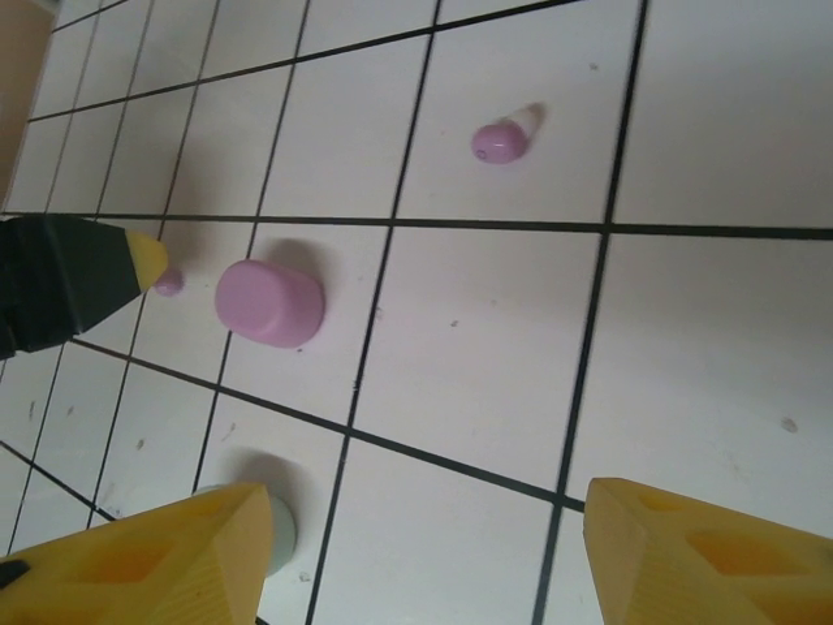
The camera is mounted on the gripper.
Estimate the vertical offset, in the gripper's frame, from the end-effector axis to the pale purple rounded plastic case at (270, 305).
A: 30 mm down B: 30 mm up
A: 30 mm down
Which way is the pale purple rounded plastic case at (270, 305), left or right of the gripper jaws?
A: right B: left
B: left
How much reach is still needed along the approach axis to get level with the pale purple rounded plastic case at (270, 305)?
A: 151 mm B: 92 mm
A: 151 mm
